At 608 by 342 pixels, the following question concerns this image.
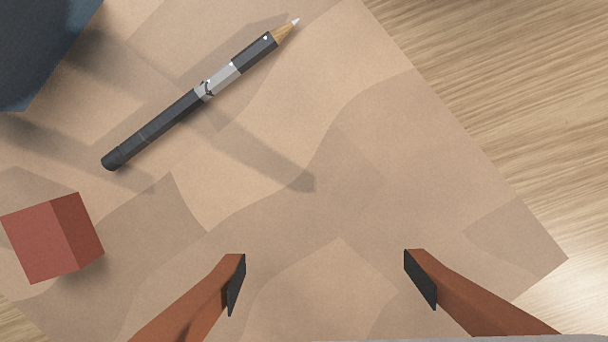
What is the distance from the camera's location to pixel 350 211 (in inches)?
7.86

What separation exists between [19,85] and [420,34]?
0.219 m

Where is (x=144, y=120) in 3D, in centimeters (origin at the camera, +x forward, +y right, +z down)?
(19.3, -9.3, -3.0)

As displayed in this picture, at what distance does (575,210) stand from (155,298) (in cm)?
26.4

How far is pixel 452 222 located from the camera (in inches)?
7.88

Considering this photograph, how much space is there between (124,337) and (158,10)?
20.2 cm

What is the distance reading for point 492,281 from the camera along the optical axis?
20.6cm

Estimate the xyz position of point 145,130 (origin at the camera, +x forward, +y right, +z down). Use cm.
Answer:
(18.4, -8.8, -2.3)

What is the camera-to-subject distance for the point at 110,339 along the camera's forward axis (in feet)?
0.701

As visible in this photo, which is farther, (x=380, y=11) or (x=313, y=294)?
(x=313, y=294)

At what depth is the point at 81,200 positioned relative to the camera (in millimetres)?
199

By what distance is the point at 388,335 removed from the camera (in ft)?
0.694

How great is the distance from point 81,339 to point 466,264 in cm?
25.1

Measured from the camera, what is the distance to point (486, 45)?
0.607ft

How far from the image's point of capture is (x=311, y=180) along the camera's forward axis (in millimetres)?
197

